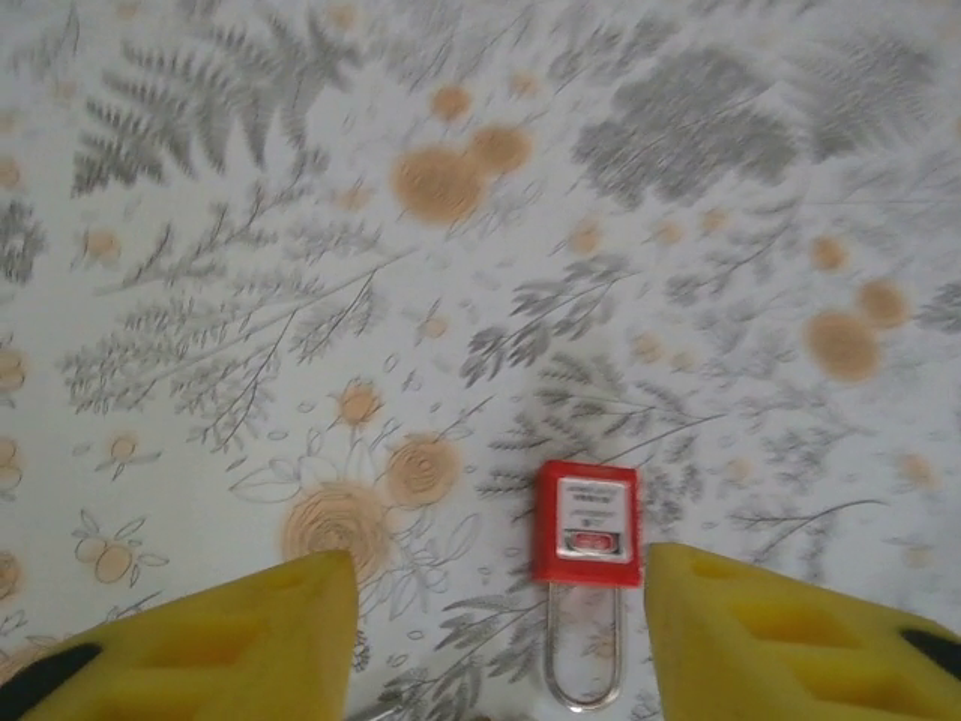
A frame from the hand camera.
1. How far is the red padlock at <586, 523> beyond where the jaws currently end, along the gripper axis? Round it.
0.10 meters
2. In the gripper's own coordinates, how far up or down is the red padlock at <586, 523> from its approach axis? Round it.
0.08 meters down
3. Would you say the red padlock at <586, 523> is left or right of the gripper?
right
